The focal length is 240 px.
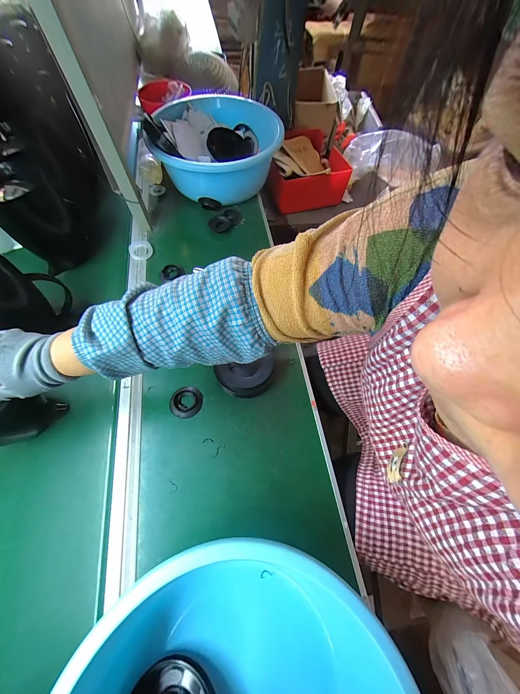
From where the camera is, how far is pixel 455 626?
0.357 m

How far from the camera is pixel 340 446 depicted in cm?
102.2

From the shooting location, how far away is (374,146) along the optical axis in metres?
0.890

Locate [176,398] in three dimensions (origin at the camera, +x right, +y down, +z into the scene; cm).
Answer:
(-16.3, 10.0, 46.4)

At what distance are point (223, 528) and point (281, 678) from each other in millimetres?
188

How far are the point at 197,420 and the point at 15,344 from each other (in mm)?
281

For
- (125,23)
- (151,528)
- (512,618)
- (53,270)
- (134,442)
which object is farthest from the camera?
(125,23)

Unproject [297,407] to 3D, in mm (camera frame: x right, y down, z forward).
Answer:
(73, 117, 461)

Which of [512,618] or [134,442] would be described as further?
[134,442]

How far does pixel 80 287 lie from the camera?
637mm

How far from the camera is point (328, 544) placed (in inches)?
13.66

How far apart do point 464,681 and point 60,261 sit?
103.5cm

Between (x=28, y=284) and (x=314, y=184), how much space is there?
2.722ft

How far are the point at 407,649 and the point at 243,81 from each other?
1842 mm

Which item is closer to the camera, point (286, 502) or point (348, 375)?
point (286, 502)

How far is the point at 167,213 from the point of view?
2.450 feet

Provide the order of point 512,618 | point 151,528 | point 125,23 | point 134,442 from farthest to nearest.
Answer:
1. point 125,23
2. point 134,442
3. point 151,528
4. point 512,618

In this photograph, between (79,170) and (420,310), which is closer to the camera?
(420,310)

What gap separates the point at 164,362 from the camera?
0.972ft

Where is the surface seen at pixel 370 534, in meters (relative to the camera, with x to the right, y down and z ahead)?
(0.175, 0.296, 0.377)

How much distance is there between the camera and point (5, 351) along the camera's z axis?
0.930ft

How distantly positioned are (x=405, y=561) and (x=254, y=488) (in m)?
0.249

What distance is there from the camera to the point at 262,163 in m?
0.619
